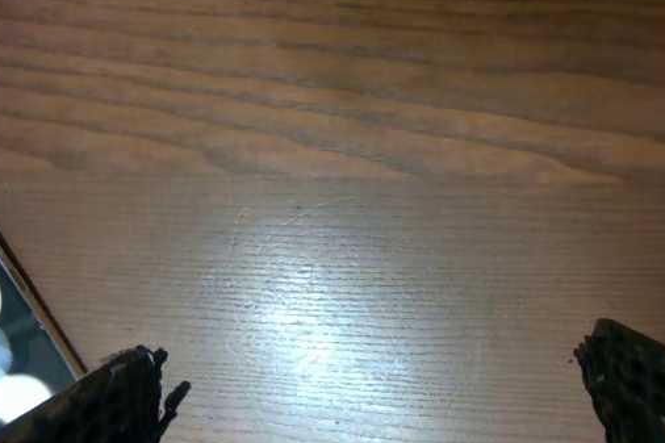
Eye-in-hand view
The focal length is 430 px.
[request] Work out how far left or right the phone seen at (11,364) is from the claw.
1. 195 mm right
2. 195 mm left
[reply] 2
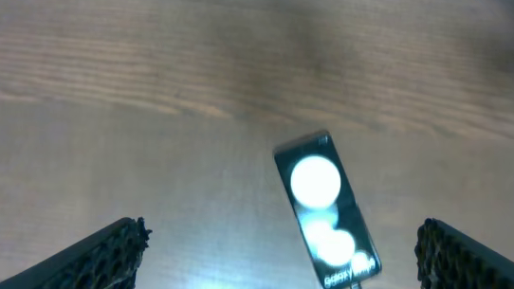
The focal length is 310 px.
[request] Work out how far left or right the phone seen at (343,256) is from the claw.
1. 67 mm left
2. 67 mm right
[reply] 2
